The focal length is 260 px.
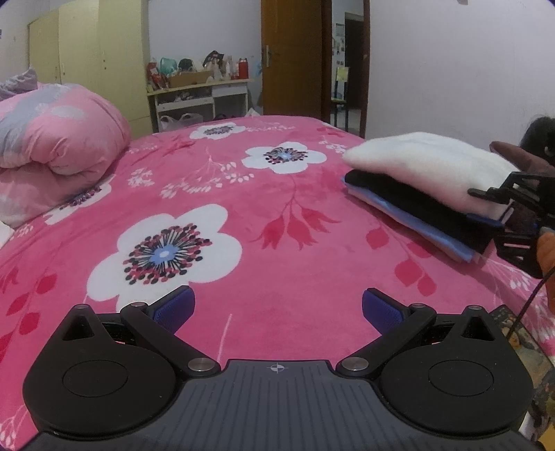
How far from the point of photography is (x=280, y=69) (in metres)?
1.96

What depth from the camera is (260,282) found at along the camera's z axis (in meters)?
0.32

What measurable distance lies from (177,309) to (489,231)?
0.38 meters

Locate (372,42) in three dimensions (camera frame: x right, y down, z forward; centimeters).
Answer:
(70.7, -138.6, 147.9)

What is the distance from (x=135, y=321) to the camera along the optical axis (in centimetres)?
7.8

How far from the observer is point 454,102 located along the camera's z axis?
3.453 ft

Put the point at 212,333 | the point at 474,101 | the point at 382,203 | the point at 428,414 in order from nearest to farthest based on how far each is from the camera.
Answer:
1. the point at 428,414
2. the point at 212,333
3. the point at 382,203
4. the point at 474,101

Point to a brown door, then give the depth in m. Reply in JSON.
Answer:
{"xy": [295, 58], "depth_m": 2.001}

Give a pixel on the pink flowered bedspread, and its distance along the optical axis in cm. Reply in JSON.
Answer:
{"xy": [284, 263], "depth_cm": 35.2}

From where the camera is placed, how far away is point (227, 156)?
694 mm

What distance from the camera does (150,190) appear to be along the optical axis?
0.55 meters

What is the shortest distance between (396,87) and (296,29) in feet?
3.73

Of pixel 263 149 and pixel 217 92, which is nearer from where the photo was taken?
pixel 263 149

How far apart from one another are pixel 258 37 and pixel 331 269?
2.41 metres

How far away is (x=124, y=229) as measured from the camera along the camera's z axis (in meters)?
0.43

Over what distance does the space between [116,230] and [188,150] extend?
17.15 inches

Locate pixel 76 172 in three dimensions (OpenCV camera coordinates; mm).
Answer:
(-537, -147, 527)

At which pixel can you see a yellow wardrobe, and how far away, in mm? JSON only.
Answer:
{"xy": [101, 58], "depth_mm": 1309}

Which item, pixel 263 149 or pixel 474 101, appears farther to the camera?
pixel 474 101

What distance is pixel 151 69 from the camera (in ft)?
5.41

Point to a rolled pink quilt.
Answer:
(58, 146)
